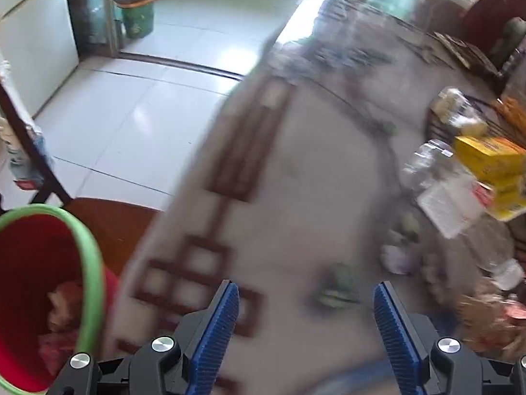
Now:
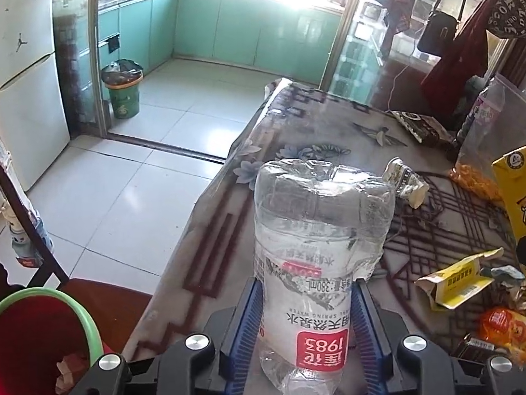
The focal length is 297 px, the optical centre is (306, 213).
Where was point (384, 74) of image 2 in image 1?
[422, 2]
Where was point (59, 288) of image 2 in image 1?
[60, 208]
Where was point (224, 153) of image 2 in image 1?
[245, 68]
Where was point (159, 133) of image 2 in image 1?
[175, 50]
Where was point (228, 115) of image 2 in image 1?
[248, 34]
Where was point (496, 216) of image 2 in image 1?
out of view
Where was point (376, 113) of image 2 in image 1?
[419, 32]
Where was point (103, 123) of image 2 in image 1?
[114, 43]
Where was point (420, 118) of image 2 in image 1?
[466, 45]
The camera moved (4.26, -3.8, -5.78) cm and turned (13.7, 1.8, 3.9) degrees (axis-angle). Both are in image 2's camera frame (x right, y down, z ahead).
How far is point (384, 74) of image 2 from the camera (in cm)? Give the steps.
Match in image 1: (422, 2)
Lens distortion: too large to triangulate
Depth ≈ 114.1 cm
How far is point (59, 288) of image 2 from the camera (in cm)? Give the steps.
Match in image 1: (60, 208)
Lens distortion: too large to triangulate
Depth ≈ 52.9 cm
